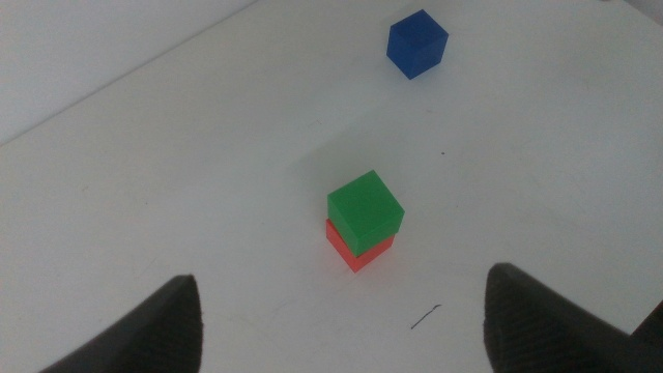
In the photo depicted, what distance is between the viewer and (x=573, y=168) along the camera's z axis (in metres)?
0.534

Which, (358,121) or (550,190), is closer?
(550,190)

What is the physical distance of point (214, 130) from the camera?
0.591 meters

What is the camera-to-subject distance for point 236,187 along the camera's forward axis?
1.788 ft

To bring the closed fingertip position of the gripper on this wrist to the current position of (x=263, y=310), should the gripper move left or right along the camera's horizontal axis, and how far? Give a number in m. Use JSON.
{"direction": "left", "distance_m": 0.072}

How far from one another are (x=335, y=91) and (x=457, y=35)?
0.190m

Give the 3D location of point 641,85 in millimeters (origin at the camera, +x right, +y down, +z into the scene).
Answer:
(384, -125, 582)

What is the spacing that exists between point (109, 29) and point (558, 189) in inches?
21.39

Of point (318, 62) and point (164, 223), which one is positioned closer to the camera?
point (164, 223)

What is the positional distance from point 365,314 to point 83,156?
0.383m

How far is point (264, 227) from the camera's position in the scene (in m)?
0.517

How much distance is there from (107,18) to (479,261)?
49.1 centimetres

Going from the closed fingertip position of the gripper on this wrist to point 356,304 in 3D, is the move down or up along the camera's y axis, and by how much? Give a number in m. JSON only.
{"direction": "down", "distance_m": 0.087}

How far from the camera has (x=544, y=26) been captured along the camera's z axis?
64.2 centimetres

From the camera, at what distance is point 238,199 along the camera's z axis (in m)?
0.537

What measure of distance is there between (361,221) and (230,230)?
18.2 cm

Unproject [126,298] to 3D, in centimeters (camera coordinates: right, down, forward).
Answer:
(-20.8, 11.5, 48.2)

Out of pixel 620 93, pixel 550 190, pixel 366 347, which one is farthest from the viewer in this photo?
pixel 620 93

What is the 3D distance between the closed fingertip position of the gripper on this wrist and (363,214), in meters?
0.280

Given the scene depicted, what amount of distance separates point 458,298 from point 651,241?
0.216 meters

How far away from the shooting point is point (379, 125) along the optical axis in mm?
581

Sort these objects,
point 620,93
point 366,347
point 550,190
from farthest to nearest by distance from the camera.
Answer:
point 620,93 → point 550,190 → point 366,347

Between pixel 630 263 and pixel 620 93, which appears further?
pixel 620 93

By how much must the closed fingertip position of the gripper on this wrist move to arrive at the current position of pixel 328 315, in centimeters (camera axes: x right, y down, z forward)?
(-0.6, 9.7, 34.7)

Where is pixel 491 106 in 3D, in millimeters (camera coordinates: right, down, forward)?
(198, -99, 581)

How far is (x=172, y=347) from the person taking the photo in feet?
0.331

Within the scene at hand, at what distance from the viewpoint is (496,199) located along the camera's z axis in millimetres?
520
